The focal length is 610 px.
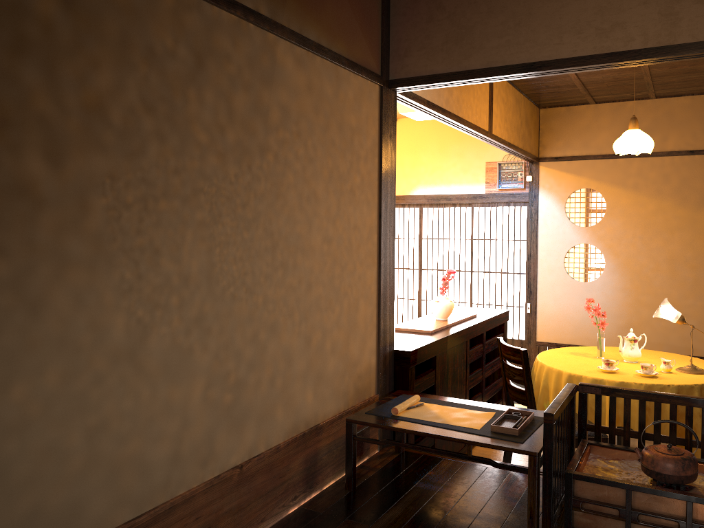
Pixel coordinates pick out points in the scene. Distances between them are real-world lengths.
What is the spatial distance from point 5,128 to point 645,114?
6224 millimetres

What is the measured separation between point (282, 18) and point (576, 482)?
218 centimetres

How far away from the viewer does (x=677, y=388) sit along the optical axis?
3.87 m

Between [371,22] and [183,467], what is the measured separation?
2.35 metres

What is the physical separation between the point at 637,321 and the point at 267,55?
5.34 meters

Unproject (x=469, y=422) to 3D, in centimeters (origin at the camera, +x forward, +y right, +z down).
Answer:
(278, 54, 80)

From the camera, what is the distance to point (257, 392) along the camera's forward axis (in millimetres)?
2419

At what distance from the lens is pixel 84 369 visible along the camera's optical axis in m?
1.72

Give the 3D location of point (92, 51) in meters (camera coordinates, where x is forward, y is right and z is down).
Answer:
(1.72, -0.73, -0.55)

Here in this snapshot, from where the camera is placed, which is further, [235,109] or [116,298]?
[235,109]

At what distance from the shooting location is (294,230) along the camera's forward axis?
103 inches

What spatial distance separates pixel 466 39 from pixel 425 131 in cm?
429

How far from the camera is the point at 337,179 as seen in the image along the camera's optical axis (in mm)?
2938

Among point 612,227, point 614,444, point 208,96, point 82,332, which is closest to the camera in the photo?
point 82,332

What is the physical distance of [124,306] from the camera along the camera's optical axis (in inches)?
72.4

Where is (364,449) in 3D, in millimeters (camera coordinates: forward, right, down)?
(3209, 63, 1069)

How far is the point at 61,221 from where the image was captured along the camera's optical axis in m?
1.65

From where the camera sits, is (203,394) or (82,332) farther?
(203,394)

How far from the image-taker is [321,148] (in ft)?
9.19

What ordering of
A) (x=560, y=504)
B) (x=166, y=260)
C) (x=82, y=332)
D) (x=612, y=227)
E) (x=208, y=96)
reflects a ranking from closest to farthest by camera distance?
(x=82, y=332), (x=166, y=260), (x=208, y=96), (x=560, y=504), (x=612, y=227)

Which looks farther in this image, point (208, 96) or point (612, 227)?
point (612, 227)

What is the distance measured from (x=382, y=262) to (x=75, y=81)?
6.54 feet

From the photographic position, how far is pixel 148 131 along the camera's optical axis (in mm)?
1906
